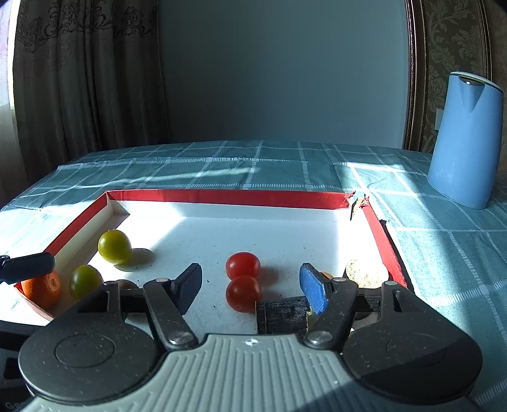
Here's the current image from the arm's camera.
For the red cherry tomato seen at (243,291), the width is 2.6 cm.
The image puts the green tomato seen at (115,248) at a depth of 19.5 cm.
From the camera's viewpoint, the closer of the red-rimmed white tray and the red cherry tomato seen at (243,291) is the red cherry tomato.
